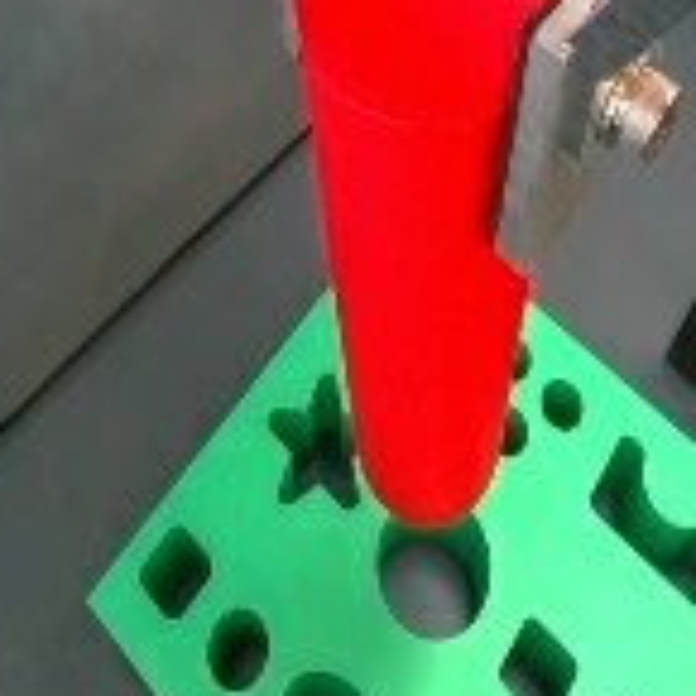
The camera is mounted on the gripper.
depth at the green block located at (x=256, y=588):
34.6 centimeters
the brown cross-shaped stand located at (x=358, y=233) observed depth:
not found
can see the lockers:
no
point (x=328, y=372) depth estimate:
38.8 centimeters
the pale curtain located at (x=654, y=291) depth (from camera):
no pale curtain visible
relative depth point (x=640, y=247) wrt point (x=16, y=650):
9.0 centimeters
